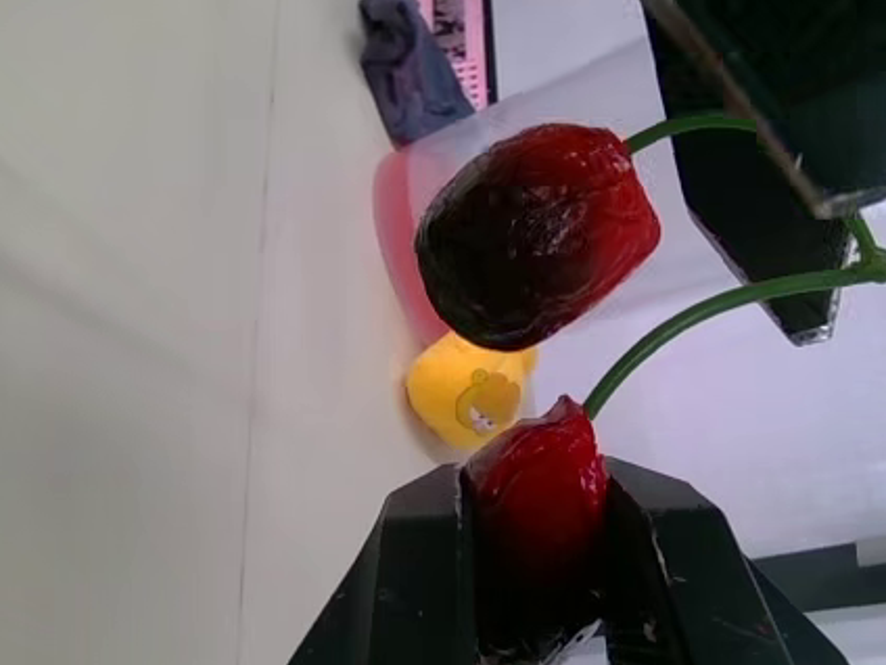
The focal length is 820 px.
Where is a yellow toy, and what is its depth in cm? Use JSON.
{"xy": [462, 387], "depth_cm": 51.8}
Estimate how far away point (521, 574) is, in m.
0.08
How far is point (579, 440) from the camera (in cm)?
8.7
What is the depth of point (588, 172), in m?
0.10
